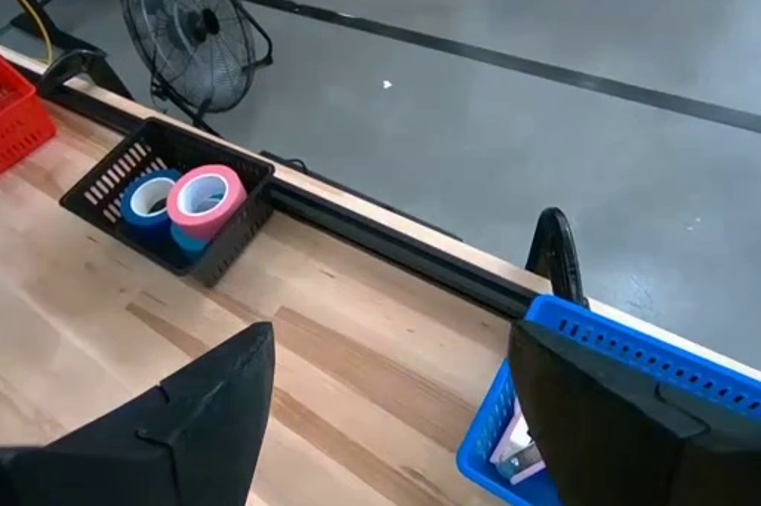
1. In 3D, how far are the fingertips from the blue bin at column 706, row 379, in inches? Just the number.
9.2
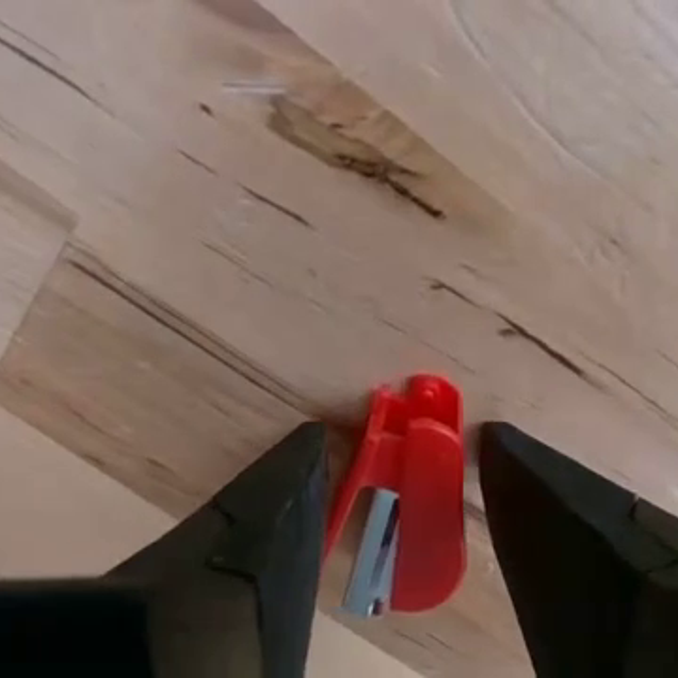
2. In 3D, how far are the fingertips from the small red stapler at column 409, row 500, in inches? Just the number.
0.5
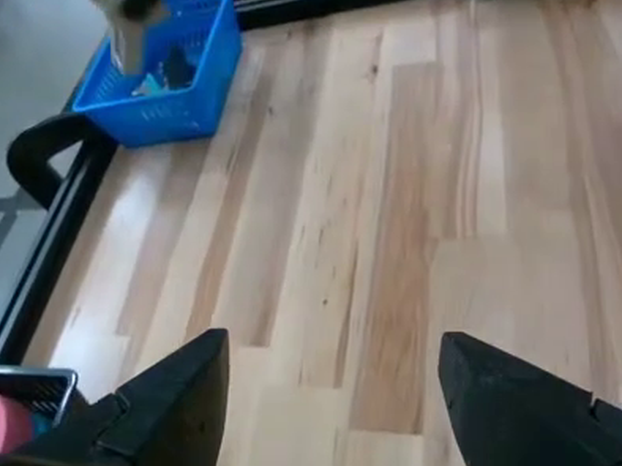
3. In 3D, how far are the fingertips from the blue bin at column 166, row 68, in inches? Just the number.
15.6
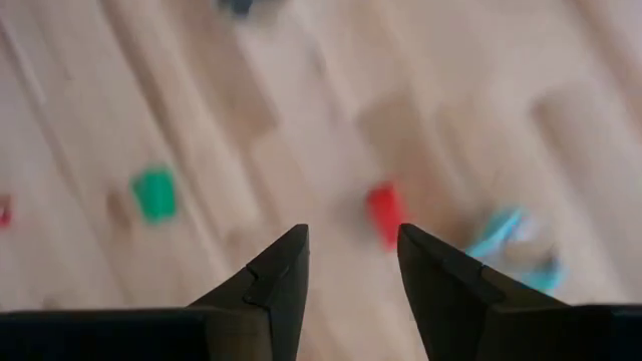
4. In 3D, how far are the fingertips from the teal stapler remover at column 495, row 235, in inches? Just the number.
4.7
